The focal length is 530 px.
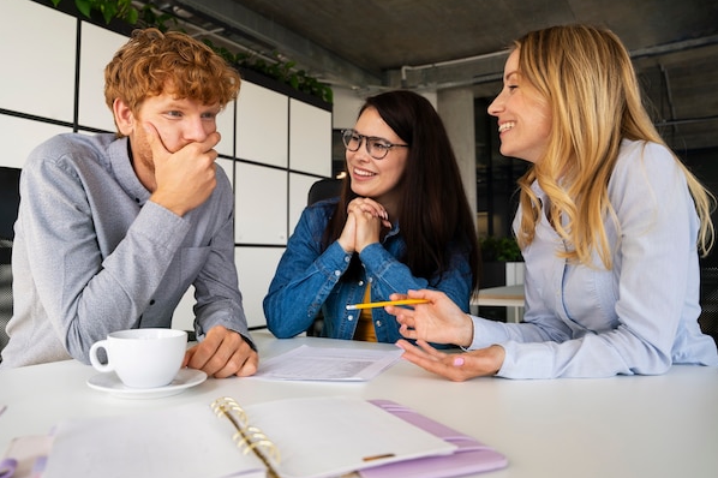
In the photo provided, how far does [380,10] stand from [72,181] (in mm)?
4628

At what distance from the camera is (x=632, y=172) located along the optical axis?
1.02 meters

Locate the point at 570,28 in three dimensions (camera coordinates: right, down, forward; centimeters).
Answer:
(47, -47, 119)

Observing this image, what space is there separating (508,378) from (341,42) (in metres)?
5.57

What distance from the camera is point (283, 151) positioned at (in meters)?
4.51

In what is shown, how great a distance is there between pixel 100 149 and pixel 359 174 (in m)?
0.78

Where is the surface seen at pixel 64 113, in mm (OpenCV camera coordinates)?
(-1594, -678, 2873)

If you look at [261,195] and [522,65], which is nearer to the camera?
[522,65]

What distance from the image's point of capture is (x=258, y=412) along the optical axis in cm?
55

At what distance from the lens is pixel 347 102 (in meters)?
6.60

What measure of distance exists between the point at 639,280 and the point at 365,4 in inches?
183

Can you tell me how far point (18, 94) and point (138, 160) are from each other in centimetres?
199

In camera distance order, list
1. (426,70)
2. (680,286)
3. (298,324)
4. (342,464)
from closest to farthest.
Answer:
(342,464) → (680,286) → (298,324) → (426,70)

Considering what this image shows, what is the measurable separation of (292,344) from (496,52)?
5.72m

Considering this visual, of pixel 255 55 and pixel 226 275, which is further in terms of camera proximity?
pixel 255 55

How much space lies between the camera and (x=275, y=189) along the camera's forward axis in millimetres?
4392

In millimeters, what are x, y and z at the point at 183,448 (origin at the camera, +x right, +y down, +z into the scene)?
(-151, 180, 455)

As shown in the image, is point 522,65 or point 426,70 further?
point 426,70

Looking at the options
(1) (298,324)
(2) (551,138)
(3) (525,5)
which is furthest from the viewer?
(3) (525,5)

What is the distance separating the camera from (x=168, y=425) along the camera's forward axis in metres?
0.52

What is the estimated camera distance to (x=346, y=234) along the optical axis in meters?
1.50

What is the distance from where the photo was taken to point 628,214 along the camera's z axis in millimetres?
994

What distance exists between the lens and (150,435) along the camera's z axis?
0.49 metres
